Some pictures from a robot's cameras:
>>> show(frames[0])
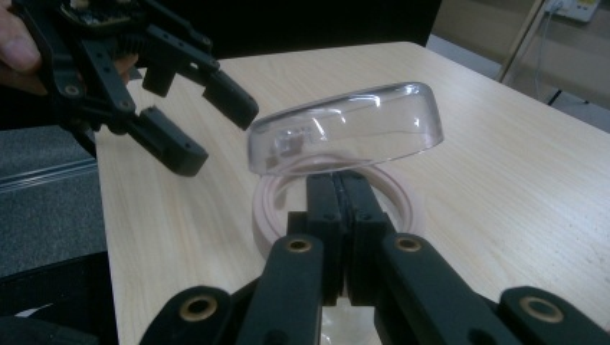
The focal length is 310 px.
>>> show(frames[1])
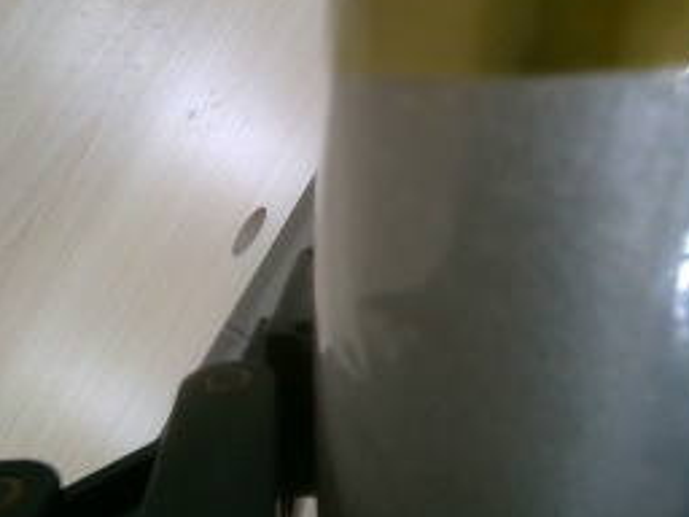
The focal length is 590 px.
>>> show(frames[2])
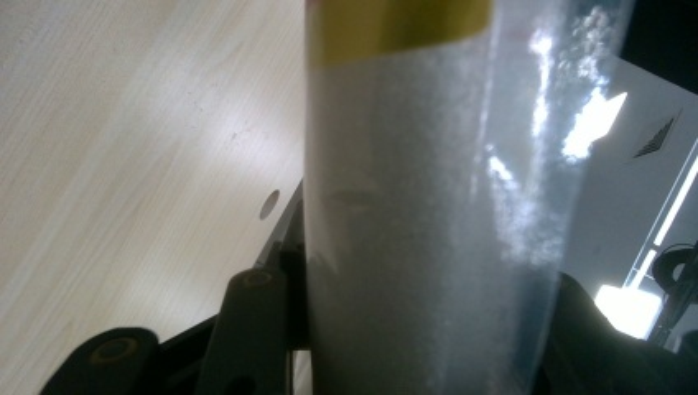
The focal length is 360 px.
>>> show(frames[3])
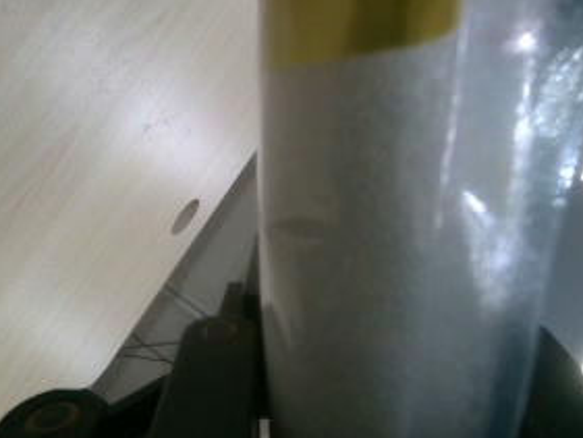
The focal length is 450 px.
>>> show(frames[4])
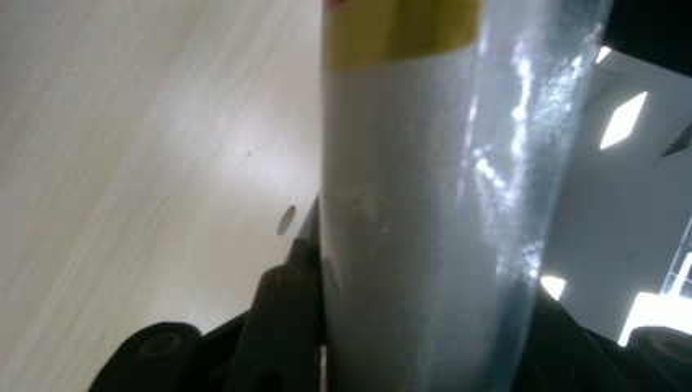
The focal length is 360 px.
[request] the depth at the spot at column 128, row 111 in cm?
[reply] Its depth is about 19.2 cm.
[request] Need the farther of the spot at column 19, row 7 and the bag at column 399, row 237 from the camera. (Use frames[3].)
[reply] Farther: the spot at column 19, row 7
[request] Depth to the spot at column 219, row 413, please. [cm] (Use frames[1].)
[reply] 7.1 cm or so.
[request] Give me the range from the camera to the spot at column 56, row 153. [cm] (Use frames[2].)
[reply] Roughly 18.2 cm.
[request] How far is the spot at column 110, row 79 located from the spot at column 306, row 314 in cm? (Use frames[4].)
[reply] 17.6 cm
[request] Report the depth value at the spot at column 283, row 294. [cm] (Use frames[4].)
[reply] Around 7.2 cm.
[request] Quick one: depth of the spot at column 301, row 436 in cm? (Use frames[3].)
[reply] Close to 6.5 cm.
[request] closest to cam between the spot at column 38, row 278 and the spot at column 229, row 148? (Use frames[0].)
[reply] The spot at column 229, row 148.
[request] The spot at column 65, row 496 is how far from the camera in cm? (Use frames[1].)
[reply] 6.5 cm.
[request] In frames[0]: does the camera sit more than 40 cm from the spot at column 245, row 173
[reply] no
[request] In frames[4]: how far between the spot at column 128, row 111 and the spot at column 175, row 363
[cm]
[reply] Around 17.7 cm.
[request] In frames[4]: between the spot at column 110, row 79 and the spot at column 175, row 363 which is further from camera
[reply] The spot at column 110, row 79 lies farther out.
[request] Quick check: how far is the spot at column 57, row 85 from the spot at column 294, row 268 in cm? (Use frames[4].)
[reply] 15.4 cm or so.
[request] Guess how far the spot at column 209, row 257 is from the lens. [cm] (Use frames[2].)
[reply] It's roughly 36.6 cm from the lens.
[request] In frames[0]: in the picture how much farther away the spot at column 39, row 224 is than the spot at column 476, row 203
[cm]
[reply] My estimate is 72.8 cm.
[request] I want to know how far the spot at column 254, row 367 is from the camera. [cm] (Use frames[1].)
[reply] Roughly 8.0 cm from the viewpoint.
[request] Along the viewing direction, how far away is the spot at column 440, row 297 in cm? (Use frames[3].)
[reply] Around 5.8 cm.
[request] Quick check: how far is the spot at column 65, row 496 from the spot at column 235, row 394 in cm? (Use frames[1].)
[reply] Roughly 2.0 cm.
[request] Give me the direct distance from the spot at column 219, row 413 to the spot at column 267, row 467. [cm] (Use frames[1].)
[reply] It's about 1.1 cm.
